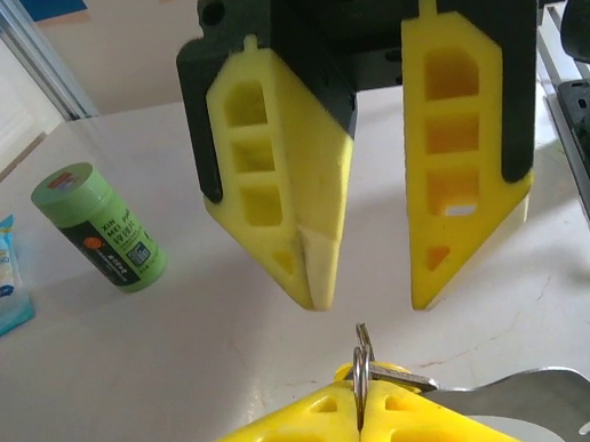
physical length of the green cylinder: 116 mm
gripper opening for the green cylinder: 50 mm
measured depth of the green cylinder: 344 mm
